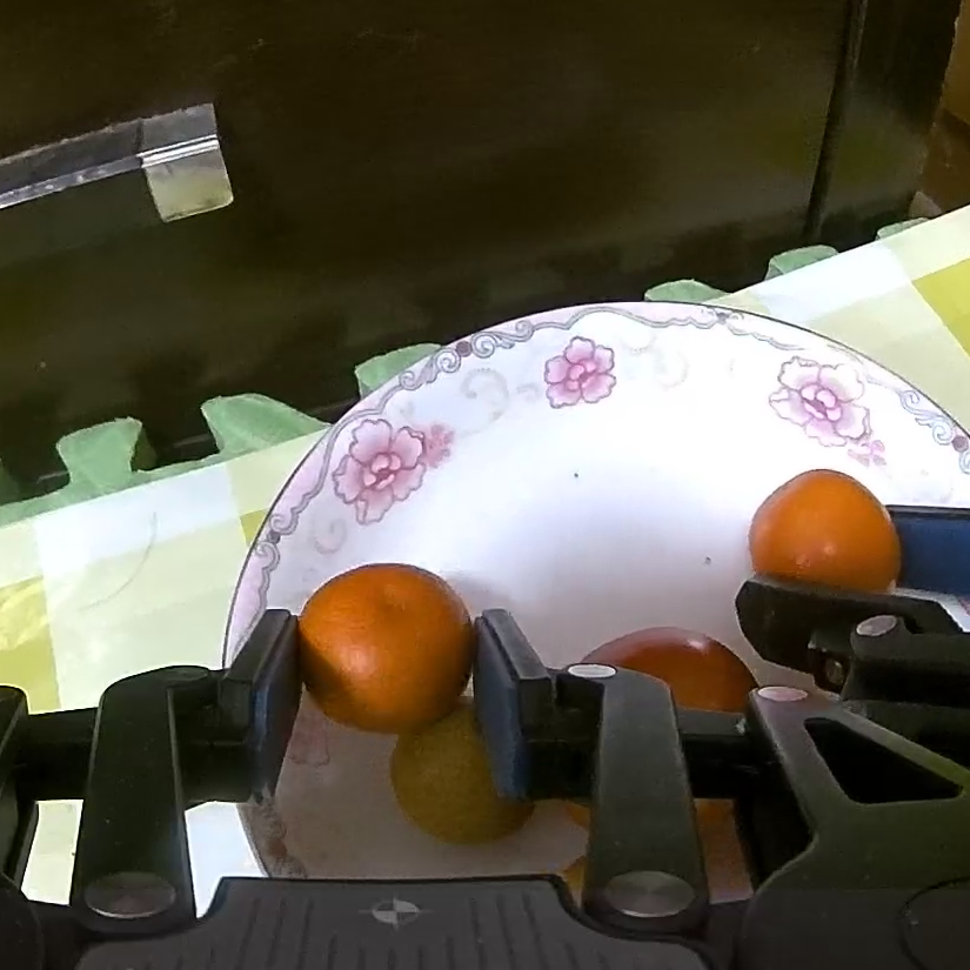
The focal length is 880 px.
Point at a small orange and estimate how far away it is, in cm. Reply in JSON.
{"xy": [386, 637], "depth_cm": 14.1}
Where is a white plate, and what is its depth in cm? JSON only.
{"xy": [582, 462], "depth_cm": 21.7}
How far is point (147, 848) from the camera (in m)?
0.068
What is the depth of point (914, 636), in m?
0.115
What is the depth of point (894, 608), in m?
0.128
